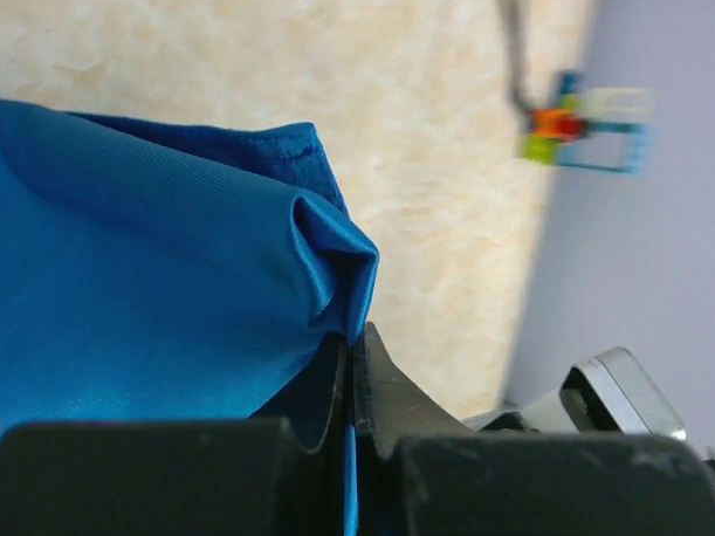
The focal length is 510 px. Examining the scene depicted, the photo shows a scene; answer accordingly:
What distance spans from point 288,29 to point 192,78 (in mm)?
91

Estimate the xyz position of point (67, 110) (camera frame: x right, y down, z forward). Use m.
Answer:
(-0.168, -0.091, 0.288)

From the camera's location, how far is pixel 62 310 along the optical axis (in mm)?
219

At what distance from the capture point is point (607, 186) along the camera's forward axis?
744mm

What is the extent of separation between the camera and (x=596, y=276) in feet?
2.46

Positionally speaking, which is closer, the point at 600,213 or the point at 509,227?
the point at 509,227

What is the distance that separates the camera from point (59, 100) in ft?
0.93

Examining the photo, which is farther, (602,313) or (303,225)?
(602,313)

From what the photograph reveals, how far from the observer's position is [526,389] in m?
0.82

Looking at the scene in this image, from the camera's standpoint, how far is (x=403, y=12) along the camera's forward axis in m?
0.46

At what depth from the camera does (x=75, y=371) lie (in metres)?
0.22

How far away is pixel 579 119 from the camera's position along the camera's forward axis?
64.6cm

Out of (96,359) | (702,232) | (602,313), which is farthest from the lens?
(602,313)

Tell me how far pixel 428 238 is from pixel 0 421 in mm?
430

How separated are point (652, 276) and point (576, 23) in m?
0.37

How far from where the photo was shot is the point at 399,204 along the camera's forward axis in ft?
1.70

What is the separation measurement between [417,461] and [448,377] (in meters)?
0.66

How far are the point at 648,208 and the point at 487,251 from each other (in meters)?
0.25

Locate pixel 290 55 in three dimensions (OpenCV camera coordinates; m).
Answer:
(-0.051, -0.163, 0.387)

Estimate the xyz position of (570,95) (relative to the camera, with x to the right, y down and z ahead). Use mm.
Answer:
(296, -240, 701)

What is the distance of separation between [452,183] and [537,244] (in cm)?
26.0

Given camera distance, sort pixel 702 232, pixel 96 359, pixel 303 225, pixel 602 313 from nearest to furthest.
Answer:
pixel 303 225 → pixel 96 359 → pixel 702 232 → pixel 602 313
